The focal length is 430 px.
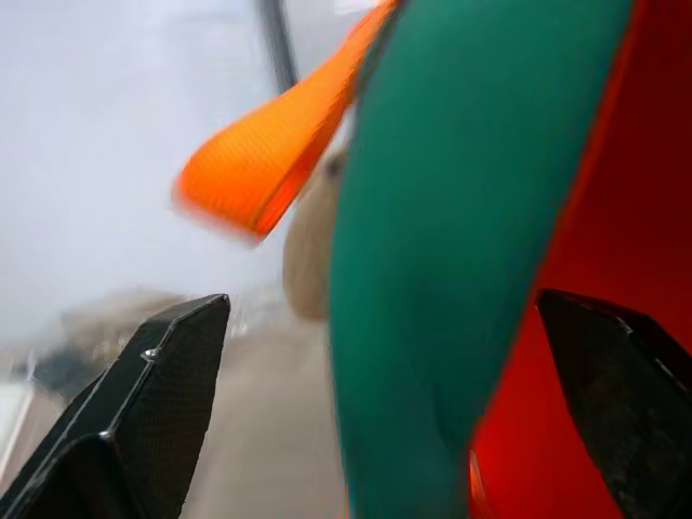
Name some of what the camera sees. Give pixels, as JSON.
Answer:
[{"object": "teal trim band", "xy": [433, 216]}, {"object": "orange strap", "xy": [270, 163]}]

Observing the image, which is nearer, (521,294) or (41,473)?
(41,473)

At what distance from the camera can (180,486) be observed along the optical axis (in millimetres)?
73

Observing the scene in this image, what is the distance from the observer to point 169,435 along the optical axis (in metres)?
0.070

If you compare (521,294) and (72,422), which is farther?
(521,294)

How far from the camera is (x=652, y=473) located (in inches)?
2.57

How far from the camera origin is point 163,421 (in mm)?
68

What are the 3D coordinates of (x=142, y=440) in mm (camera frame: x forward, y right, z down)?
(62, -29, 27)

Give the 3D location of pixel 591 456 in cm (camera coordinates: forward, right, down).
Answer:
(8.0, 4.8, 3.7)

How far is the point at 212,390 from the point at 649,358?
8.2 centimetres

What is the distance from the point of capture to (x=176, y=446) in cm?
7.2

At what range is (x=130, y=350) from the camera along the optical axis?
0.070 metres

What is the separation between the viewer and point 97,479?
0.189ft

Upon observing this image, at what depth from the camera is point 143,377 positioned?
0.065 m

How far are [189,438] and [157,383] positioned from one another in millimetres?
17

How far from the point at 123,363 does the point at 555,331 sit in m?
0.085

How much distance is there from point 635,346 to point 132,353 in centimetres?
8.4
